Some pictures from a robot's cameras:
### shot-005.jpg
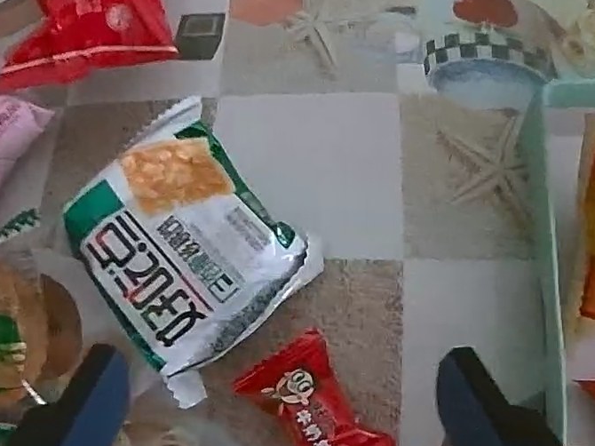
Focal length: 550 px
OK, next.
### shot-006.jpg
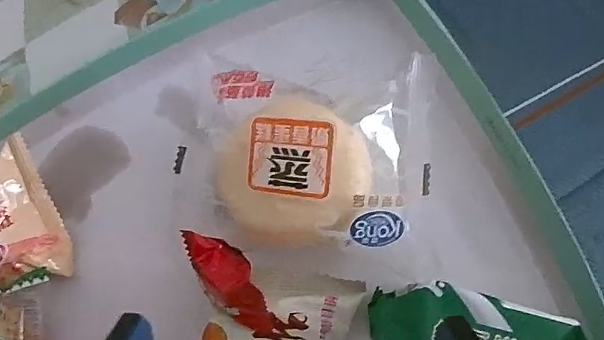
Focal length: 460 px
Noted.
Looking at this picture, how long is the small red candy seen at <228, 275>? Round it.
roughly 4 cm
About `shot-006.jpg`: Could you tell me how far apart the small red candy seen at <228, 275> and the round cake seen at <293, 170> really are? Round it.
roughly 4 cm
